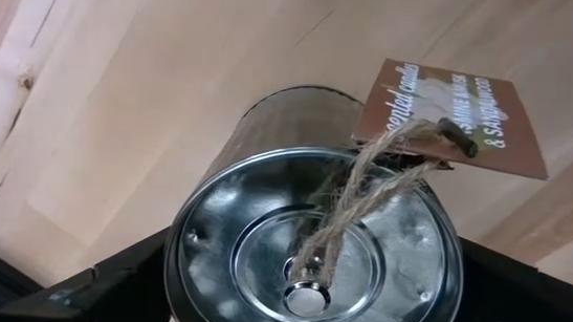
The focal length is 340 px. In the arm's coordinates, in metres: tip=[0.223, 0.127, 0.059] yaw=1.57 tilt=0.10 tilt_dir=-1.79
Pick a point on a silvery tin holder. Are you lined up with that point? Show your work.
Silvery tin holder: pixel (313, 273)
Going straight down, the gripper lands at: (303, 249)
Error right in the image ≈ 0.003 m
Error up in the image ≈ 0.007 m, ignoring height (the point only appears below the landing spot because of the viewpoint)
Image right, in the arm's axes = (cos(yaw), sin(yaw)) = (cos(1.57), sin(1.57)) = (0.001, 1.000)
Image up, in the arm's axes = (-sin(yaw), cos(yaw)) = (-1.000, 0.001)
Move = error right × image right + error up × image up = 0.003 × (0.001, 1.000) + 0.007 × (-1.000, 0.001) = (-0.007, 0.003) m
Target = tip + move = (0.223, 0.127) + (-0.007, 0.003) = (0.216, 0.130) m
Length of the move = √((-0.007)² + 0.003²) = 0.008 m
Lined up (within 0.02 m)? 0.008 < 0.02, so yes
